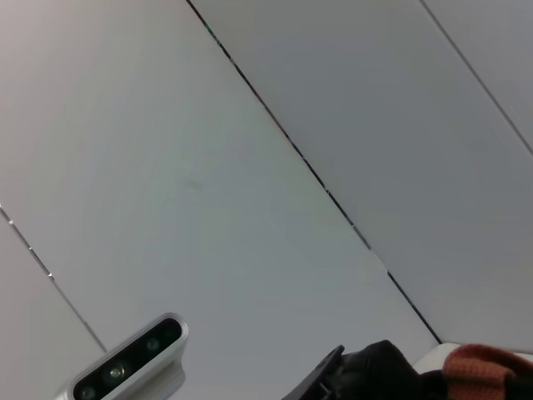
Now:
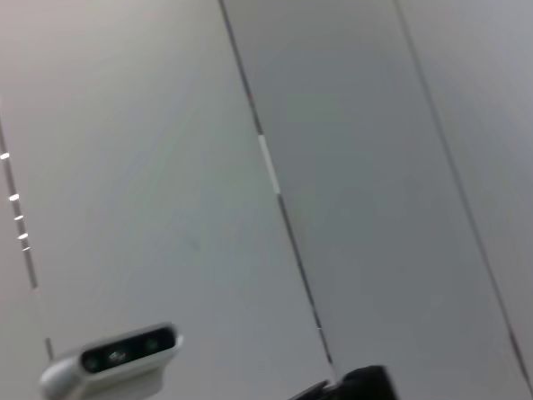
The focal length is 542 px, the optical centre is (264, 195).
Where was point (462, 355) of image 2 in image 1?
[503, 218]
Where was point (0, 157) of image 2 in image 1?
out of view
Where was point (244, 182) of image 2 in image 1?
[226, 108]
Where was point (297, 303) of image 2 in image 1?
[322, 210]
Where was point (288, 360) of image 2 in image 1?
[330, 269]
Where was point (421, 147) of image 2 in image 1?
[394, 10]
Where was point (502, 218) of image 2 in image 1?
[507, 63]
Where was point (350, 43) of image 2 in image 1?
out of view
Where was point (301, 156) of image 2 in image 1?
[273, 61]
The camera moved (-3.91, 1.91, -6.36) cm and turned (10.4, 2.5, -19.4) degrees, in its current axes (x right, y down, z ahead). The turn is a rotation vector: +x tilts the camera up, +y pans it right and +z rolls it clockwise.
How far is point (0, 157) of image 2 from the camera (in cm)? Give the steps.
Match in image 1: out of view, so can't triangulate
Estimated depth ≈ 80.5 cm
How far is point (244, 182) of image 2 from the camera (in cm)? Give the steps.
Match in image 1: (226, 108)
Lens distortion: small
Without the rotation = (226, 108) rotated by (-10.4, -2.5, 19.4) degrees = (218, 194)
Disparity in x = 218 − 244 = -26 px
Pixels from centre = 218 − 264 = -46 px
Depth = (focal length × move right − pixels from centre × move ahead) ÷ disparity = (542 × (-3.91) − (-46) × (-6.36)) ÷ (-26) = (-2119.22 − 292.56) ÷ (-26) = -2411.78 ÷ (-26) = 92.8 cm
